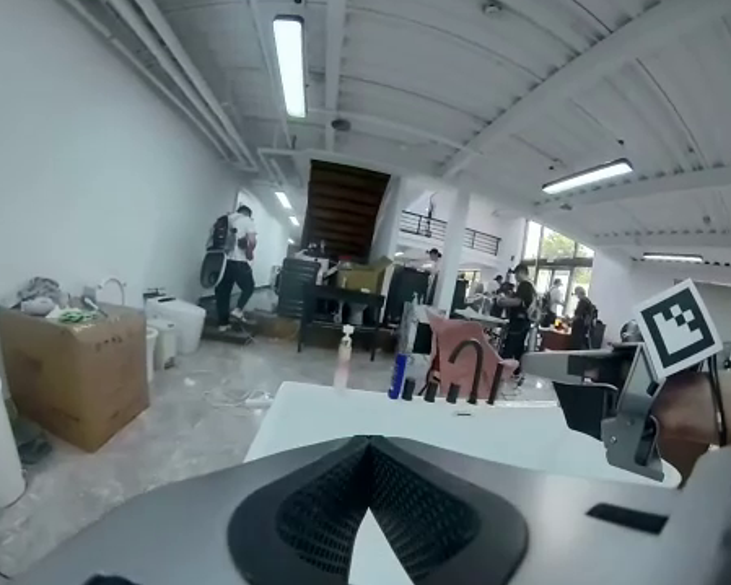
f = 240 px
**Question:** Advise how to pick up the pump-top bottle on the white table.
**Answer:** Grip its body gently, keep it upright, and avoid pressing the pump.

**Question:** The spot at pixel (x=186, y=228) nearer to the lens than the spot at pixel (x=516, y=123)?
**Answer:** no

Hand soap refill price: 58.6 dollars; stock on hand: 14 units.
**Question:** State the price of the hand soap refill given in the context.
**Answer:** 58.6 dollars

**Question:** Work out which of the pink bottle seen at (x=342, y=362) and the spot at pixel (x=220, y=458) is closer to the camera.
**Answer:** the pink bottle seen at (x=342, y=362)

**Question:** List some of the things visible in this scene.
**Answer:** Cardboard box, people, staircase, ceiling lights, white table, pump bottle, black-and-white marker

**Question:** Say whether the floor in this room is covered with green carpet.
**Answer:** No, it isn't.

